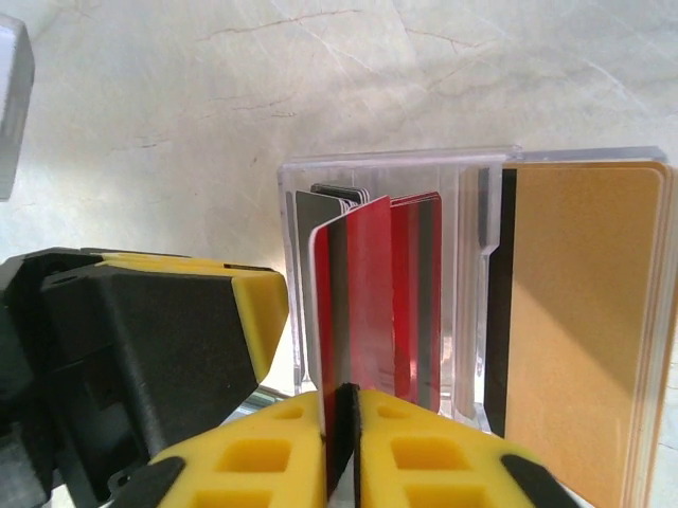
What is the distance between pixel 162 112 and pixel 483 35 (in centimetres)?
14.2

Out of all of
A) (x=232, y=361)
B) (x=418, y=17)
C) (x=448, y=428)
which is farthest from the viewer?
(x=418, y=17)

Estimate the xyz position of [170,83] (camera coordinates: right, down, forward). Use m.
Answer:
(-0.075, -0.079, 0.189)

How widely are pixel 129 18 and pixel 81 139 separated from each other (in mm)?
65

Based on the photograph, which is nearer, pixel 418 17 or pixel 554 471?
pixel 554 471

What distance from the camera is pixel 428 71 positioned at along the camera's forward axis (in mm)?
156

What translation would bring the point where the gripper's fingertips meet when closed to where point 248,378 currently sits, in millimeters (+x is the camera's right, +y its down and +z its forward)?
(-28, 4, 38)

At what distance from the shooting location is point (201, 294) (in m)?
0.118

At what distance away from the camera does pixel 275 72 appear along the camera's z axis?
0.570 feet

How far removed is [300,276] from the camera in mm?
192

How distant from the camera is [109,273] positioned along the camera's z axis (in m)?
0.105

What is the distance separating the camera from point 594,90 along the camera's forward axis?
0.466ft

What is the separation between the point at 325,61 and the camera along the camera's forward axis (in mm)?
166

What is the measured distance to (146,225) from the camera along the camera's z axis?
0.212 meters

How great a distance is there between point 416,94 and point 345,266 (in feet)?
0.339

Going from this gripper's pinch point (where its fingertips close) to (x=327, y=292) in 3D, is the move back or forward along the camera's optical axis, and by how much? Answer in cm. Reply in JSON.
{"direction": "back", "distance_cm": 1.7}

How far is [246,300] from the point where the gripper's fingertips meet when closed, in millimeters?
49

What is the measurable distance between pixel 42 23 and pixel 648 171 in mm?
257

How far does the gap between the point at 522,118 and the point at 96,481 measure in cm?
17.8

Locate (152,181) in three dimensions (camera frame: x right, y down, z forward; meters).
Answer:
(-0.090, -0.037, 0.205)

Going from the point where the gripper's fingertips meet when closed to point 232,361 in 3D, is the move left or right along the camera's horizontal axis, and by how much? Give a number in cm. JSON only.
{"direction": "left", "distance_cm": 3.2}

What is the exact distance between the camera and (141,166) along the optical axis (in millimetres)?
205

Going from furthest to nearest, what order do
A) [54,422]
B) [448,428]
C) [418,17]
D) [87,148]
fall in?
[87,148]
[418,17]
[54,422]
[448,428]

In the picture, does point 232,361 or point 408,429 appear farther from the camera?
point 232,361

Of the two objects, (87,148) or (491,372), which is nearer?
(491,372)

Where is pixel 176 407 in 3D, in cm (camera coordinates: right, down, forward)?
(-4.5, 4.3, 11.7)

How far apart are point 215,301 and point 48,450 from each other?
0.052m
